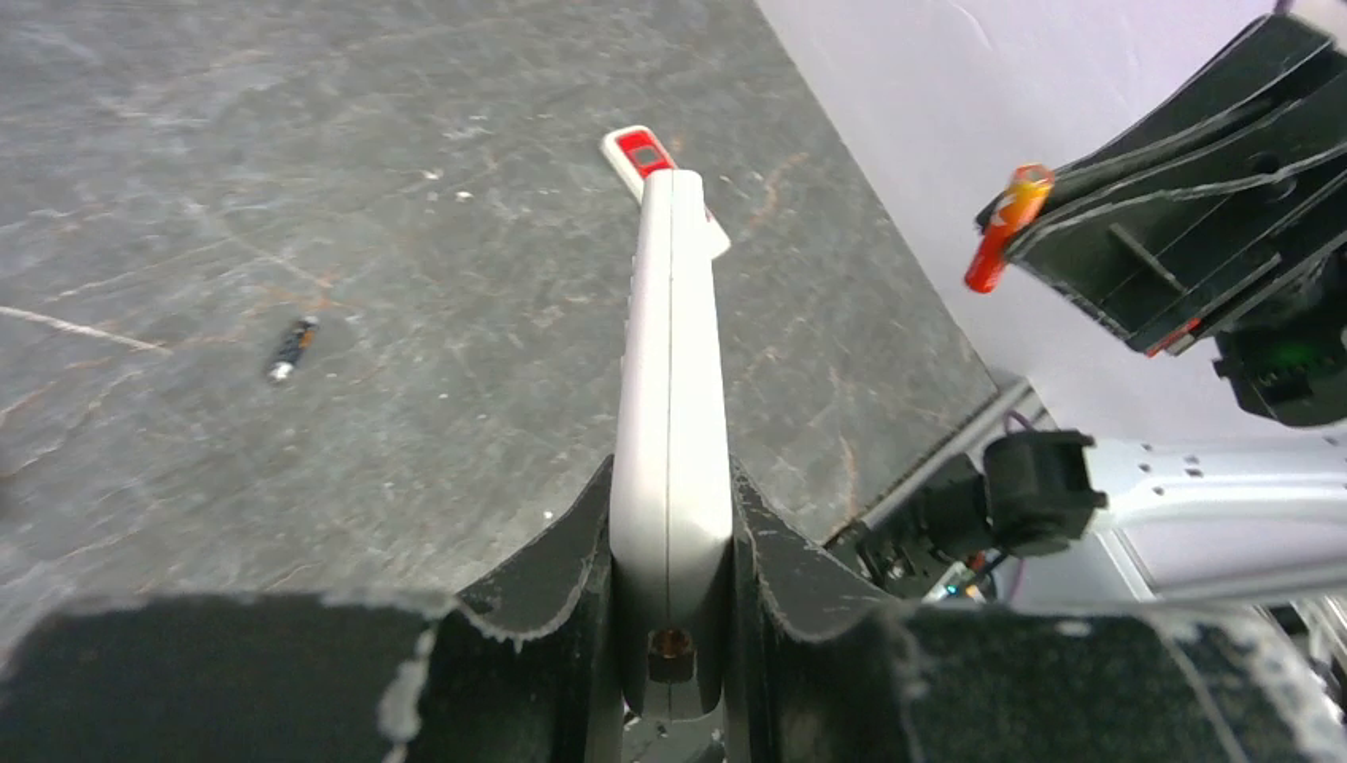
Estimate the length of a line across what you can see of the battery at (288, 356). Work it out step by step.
True span ≈ 4.2 cm
Edge pixels: (274, 382), (310, 317)
Span in pixels = √((310 - 274)² + (382 - 317)²) = 74 px
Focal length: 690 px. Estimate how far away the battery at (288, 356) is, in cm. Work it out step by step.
Distance from the camera = focal length · true span / span in pixels = 690 · 4.2 / 74 = 39.2 cm
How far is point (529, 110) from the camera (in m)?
0.55
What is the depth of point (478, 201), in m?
0.49
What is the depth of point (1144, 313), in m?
0.23
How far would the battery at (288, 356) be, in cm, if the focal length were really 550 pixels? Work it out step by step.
Distance from the camera = focal length · true span / span in pixels = 550 · 4.2 / 74 = 31.2 cm
